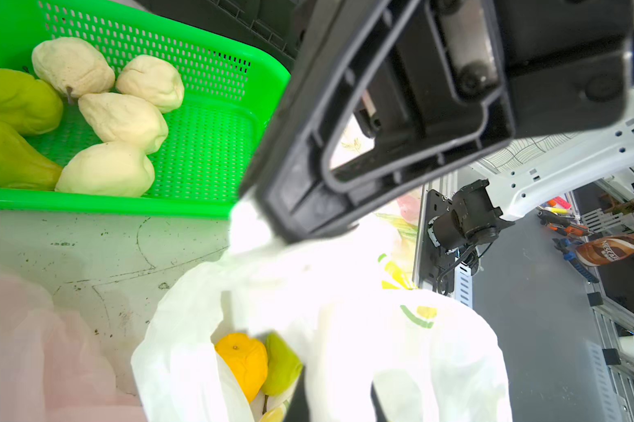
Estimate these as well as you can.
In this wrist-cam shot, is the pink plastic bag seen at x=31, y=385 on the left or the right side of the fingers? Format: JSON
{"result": "left"}
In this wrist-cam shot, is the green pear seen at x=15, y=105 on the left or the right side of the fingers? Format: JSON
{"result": "left"}
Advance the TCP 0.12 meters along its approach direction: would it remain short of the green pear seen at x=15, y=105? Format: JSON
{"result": true}
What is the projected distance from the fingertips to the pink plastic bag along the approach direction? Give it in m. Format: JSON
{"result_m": 0.053}
